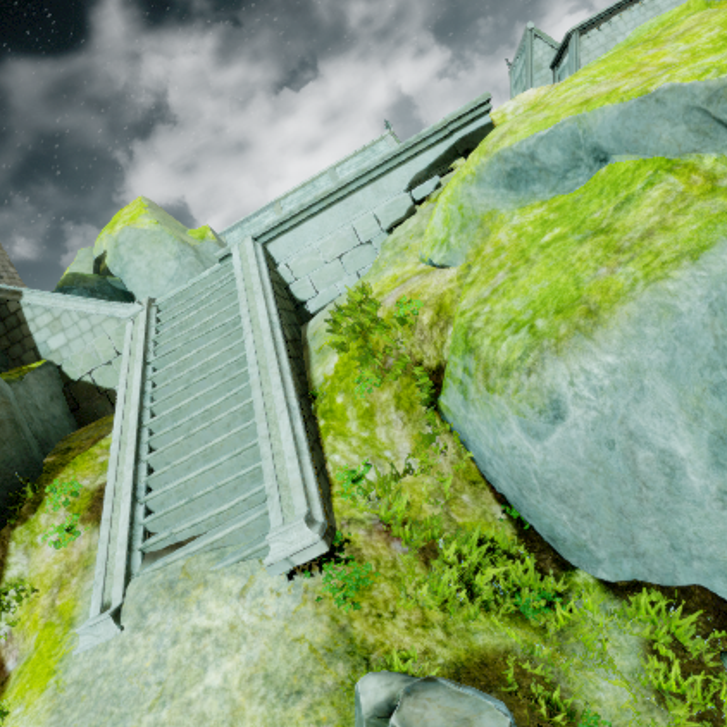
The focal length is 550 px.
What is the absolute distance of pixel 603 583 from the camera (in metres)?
5.53

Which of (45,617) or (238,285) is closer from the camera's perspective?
(45,617)

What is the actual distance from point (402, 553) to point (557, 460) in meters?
1.88

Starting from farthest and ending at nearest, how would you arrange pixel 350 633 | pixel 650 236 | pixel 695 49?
pixel 695 49, pixel 650 236, pixel 350 633

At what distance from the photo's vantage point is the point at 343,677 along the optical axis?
481 cm

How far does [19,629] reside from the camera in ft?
22.3

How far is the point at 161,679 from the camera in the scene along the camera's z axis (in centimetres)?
521

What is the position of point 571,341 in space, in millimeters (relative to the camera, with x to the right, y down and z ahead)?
(1986, -188, 5379)

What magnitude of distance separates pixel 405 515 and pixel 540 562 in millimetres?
1515

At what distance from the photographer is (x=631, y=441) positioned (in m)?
5.05

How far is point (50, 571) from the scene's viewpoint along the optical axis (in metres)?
7.25

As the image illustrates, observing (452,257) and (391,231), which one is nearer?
(452,257)

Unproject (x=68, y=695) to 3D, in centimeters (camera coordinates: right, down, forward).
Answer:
(-312, 350, 547)

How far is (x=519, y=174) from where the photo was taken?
8.15m

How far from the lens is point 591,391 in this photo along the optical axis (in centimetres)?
514

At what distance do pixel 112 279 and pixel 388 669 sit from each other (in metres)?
18.1

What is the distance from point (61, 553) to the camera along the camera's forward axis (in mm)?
7433

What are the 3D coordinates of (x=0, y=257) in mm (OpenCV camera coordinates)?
(-18821, -5413, 28554)

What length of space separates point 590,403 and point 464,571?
2.14 metres

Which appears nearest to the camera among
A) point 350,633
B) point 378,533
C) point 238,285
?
point 350,633

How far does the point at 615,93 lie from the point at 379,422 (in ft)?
16.3

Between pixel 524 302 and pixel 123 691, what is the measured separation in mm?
5867

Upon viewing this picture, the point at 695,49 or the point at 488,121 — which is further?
the point at 488,121
